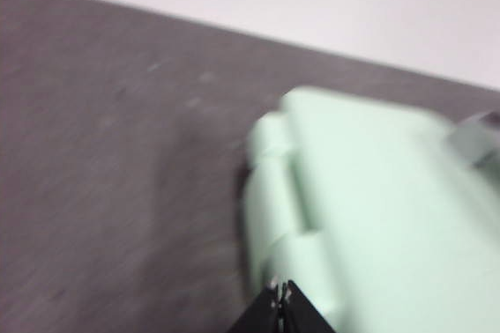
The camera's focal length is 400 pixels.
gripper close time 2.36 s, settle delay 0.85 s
Q1. Checking alignment with the flat cover @ <406, 252>: does the arm go left or right?
A1. Right

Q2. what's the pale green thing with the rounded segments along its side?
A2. It looks like a flat-topped case or lid with a hinge-like edge, but it's too blurry to name exactly.

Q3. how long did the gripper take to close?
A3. The gripper took 2.36 s to close.

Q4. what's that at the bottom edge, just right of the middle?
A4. It's a black pointed tip, most likely part of the gripper.

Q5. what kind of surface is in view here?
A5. dark grey surface with faint light specks

Q6. How far forward until the jaws are level with the flat cover @ <406, 252>? Measure in mm.
A6. Approx. 89 mm

